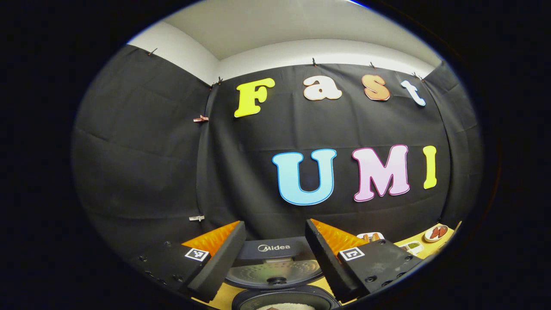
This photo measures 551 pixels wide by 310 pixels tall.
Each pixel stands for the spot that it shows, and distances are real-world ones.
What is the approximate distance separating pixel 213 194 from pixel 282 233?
485 millimetres

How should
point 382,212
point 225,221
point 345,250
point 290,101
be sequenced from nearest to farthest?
point 345,250
point 382,212
point 225,221
point 290,101

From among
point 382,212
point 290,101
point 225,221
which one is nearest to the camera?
point 382,212

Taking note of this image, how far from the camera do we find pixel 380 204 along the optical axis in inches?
19.84

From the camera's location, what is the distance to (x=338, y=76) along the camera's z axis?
2.277 feet

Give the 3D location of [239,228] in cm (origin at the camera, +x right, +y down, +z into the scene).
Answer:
(-3.7, 8.5, 12.3)

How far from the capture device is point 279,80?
850 mm

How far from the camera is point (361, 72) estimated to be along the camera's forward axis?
61.3cm

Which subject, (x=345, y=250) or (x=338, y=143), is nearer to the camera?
(x=345, y=250)

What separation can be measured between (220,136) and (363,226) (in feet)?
3.36

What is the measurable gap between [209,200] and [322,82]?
1114 mm

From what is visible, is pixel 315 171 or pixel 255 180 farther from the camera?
pixel 255 180

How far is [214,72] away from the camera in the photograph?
1.09 metres

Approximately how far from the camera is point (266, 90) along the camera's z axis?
0.85 m

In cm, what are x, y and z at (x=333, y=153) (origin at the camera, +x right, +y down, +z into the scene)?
(29.3, -2.3, 64.6)

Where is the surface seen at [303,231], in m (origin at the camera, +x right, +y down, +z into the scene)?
(0.141, 0.416, 0.583)

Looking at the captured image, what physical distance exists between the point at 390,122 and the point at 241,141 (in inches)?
35.40

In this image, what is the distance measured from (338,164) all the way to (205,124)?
2.976ft

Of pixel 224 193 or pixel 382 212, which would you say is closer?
pixel 382 212

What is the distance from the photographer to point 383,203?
49.9 centimetres

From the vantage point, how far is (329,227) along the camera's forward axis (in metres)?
0.12

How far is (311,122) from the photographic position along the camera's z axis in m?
0.72

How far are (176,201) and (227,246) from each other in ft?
2.44
